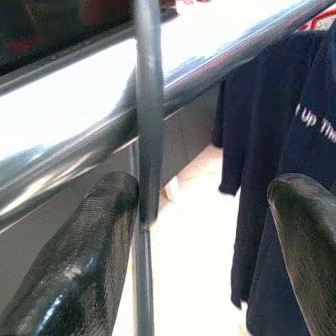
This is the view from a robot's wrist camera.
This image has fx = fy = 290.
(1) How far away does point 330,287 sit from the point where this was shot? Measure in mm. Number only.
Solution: 60
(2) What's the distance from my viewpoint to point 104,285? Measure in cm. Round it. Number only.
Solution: 6
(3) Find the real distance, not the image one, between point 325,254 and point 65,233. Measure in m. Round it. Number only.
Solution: 0.06
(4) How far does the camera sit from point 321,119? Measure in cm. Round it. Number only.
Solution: 30
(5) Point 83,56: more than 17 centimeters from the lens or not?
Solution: no
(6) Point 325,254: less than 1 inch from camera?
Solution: no
